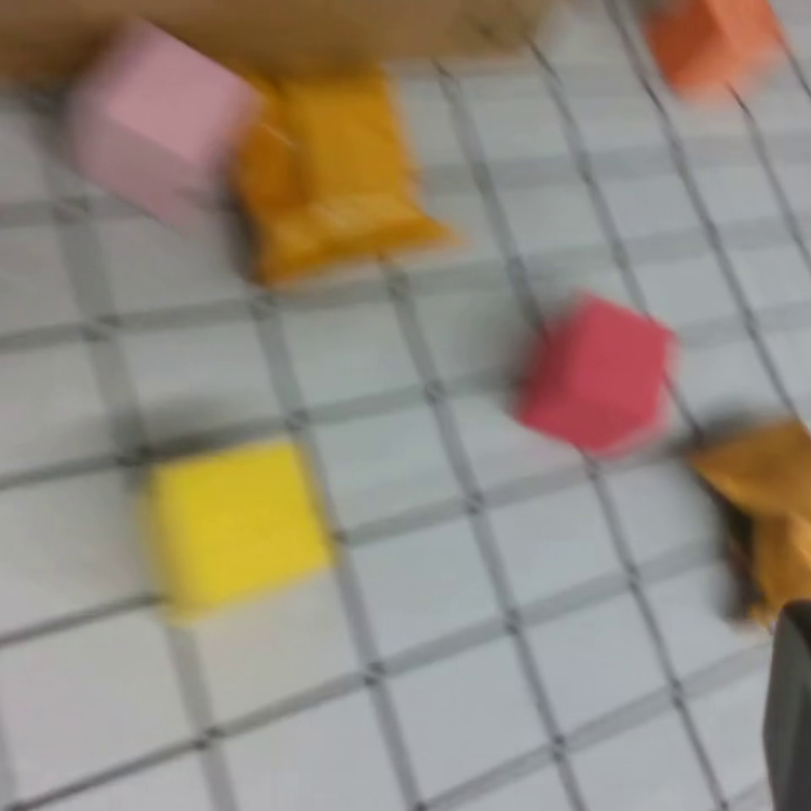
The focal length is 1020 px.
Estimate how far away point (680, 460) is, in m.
0.364
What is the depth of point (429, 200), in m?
0.363
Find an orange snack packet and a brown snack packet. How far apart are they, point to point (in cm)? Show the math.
Orange snack packet: at (326, 169), depth ≈ 31.0 cm
Brown snack packet: at (781, 516), depth ≈ 33.5 cm
Gap in the image plane ≈ 18.1 cm
Depth gap = 33.5 - 31.0 = 2.5 cm
Straight-line distance = √(gap in the image plane² + depth gap²) = √(18.1² + 2.5²) = 18.3 cm
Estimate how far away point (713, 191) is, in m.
0.424
